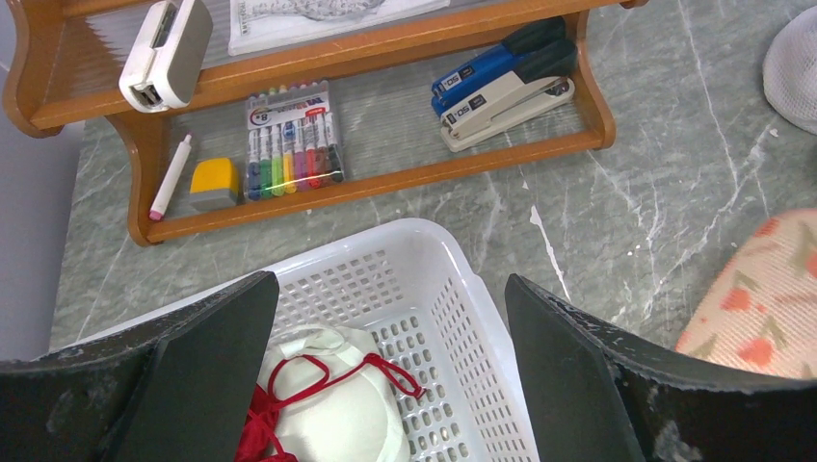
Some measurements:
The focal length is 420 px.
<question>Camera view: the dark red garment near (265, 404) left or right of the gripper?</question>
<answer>left</answer>
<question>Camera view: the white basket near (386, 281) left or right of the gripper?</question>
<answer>left</answer>
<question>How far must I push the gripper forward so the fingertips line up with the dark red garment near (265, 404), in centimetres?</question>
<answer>1.7 centimetres</answer>
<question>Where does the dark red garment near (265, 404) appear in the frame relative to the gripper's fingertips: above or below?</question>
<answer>below</answer>
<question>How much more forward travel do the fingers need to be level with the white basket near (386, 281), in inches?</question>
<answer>4.2 inches</answer>
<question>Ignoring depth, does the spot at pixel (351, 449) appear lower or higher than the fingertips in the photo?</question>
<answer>lower</answer>
